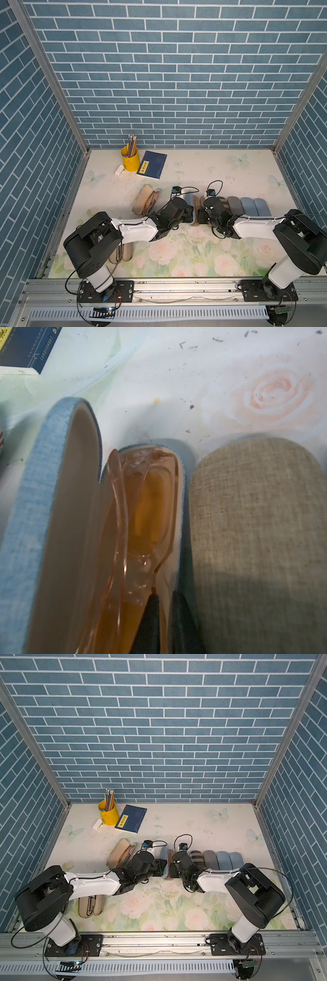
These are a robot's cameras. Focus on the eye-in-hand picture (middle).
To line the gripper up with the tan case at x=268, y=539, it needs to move 4.3cm right.
